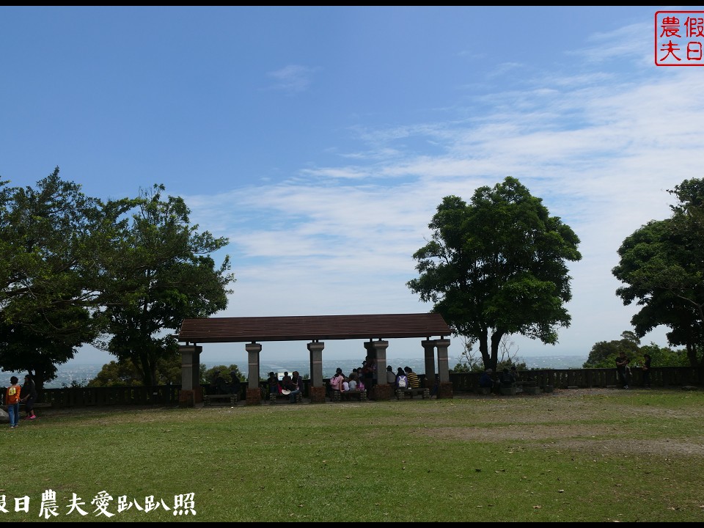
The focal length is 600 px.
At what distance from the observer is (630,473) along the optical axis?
972 centimetres

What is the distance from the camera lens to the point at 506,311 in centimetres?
2812

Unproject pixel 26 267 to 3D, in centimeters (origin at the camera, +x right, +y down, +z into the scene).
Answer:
(-987, 10, 1800)

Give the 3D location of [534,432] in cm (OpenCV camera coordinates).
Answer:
(435, 401, 1423)

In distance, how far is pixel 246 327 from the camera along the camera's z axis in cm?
2469

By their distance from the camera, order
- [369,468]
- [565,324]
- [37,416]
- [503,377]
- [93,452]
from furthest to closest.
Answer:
[565,324]
[503,377]
[37,416]
[93,452]
[369,468]

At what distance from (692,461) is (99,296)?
19277 millimetres

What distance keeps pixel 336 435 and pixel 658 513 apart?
25.6 feet

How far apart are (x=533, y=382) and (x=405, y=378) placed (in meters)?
6.17

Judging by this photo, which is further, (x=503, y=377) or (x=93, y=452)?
(x=503, y=377)

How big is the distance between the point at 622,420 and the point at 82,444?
44.7ft

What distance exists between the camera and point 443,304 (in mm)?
30766

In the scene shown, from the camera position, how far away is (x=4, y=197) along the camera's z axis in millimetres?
22403

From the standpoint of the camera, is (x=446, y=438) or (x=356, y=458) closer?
(x=356, y=458)

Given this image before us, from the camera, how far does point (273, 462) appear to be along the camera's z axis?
11.0 metres

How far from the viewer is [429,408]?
2029 centimetres

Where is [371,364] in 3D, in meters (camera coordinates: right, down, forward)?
(0.83, 4.30, 25.59)

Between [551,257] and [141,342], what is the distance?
20515 millimetres

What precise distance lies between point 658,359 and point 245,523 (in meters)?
35.1

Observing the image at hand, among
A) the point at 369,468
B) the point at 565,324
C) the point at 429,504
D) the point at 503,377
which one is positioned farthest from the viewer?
the point at 565,324

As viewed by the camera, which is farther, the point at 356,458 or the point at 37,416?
the point at 37,416

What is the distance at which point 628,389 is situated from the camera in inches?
1063

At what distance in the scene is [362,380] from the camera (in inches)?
967
